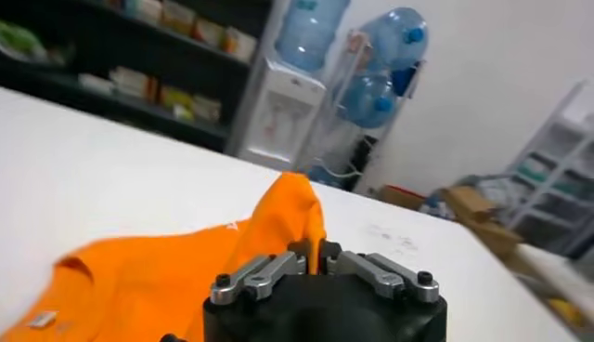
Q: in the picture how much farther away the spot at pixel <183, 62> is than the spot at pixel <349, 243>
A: Roughly 1.11 meters farther from the camera.
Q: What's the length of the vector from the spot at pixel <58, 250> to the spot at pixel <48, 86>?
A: About 1.58 meters apart.
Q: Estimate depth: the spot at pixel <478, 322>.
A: 0.49 meters, roughly.
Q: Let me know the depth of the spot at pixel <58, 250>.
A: The spot at pixel <58, 250> sits about 0.31 meters away.
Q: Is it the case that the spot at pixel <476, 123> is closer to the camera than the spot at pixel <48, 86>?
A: nope
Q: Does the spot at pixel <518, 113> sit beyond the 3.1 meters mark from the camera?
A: nope
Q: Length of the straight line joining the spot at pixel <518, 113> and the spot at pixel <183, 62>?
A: My estimate is 2.25 meters.
